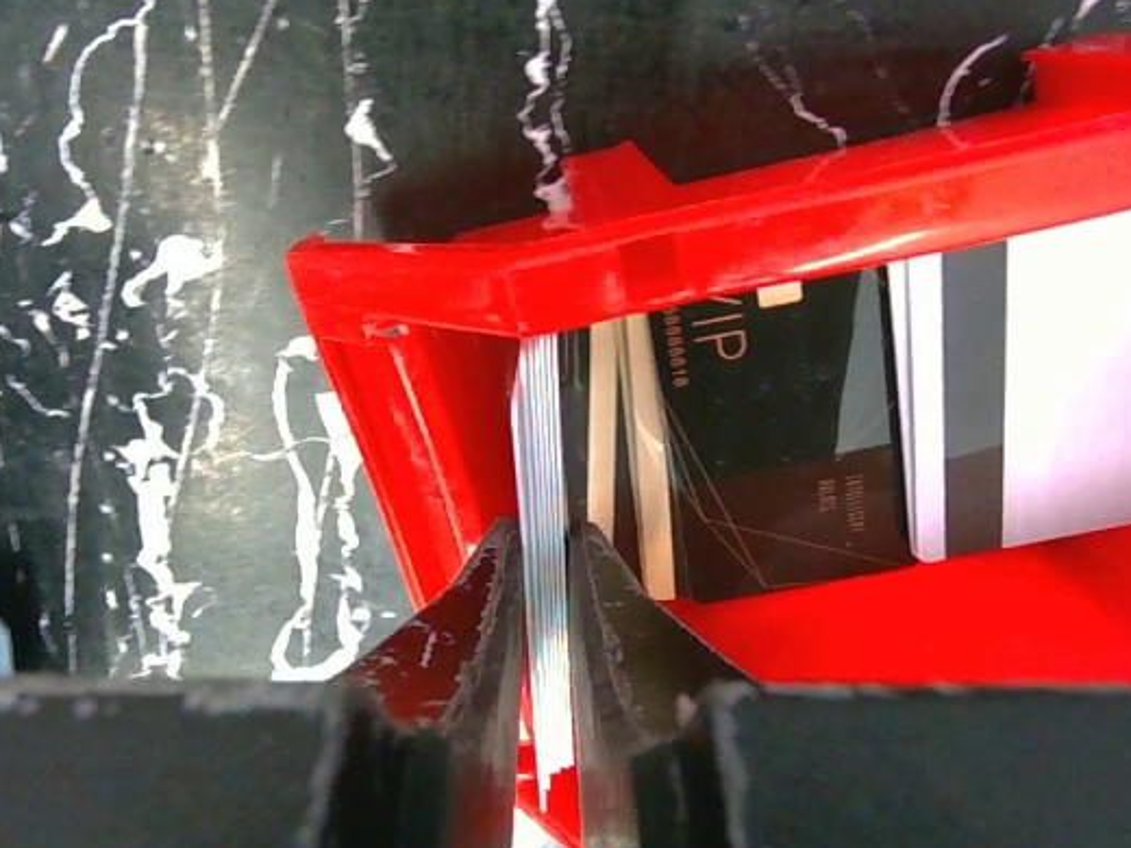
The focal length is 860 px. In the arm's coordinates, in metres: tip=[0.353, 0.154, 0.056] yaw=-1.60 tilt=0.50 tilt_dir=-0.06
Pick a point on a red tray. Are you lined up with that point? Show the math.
Red tray: at (518, 283)
Going straight down, the gripper lands at: (548, 546)
Error right in the picture ≈ -0.003 m
Error up in the picture ≈ 0.052 m
Picture right, in the arm's axes = (cos(yaw), sin(yaw)) = (cos(-1.60), sin(-1.60)) = (-0.029, -1.000)
Picture up, in the arm's axes = (-sin(yaw), cos(yaw)) = (1.000, -0.029)
Move = error right × picture right + error up × picture up = -0.003 × (-0.029, -1.000) + 0.052 × (1.000, -0.029) = (0.052, 0.001) m
Target = tip + move = (0.353, 0.154) + (0.052, 0.001) = (0.405, 0.155) m
Distance to move = √(0.052² + 0.001²) = 0.052 m
Lined up (within 0.02 m)? 0.052 ≥ 0.02, so no
